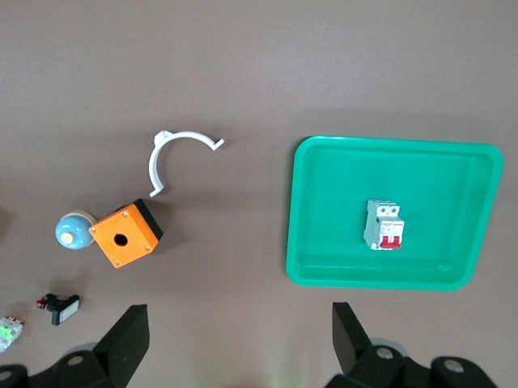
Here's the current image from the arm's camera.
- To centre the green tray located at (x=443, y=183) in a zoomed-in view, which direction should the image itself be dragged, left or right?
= left
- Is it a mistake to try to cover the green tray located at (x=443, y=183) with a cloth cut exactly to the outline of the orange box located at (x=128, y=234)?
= yes
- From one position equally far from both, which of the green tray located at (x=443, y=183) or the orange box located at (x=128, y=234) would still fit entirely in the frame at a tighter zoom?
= the orange box
